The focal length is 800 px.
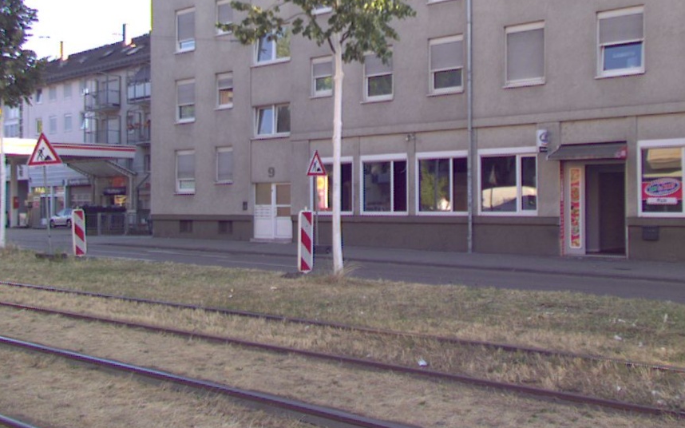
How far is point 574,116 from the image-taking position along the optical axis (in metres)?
20.9

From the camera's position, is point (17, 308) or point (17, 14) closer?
point (17, 308)

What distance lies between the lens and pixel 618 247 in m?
24.2

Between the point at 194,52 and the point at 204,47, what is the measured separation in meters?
0.62

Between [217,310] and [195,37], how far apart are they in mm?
21660

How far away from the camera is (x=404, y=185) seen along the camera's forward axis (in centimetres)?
2982

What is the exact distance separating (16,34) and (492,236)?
13490mm

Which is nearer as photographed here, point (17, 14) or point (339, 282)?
point (339, 282)

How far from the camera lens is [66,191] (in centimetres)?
6510

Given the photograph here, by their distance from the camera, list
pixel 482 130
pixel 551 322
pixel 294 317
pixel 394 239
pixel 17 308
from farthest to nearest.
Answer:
pixel 394 239 > pixel 482 130 > pixel 17 308 > pixel 294 317 > pixel 551 322

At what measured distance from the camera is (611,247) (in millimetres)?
23852

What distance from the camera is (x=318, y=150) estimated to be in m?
26.5

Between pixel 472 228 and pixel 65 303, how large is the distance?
13747 millimetres

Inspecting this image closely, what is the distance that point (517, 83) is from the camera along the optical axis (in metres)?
22.0

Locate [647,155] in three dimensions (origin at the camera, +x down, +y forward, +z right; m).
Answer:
(-1.48, 20.83, 7.88)

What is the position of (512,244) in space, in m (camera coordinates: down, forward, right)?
(0.80, 22.09, 4.69)

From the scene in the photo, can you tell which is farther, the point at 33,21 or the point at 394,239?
the point at 394,239

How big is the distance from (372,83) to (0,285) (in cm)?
1606

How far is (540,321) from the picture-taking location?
359 inches

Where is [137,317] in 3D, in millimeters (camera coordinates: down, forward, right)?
(1252, 9919, -2553)

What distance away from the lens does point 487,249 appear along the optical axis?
2258cm

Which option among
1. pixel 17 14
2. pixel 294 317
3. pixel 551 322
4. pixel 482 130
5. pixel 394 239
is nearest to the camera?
pixel 551 322

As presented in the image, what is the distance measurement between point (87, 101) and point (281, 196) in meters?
40.0
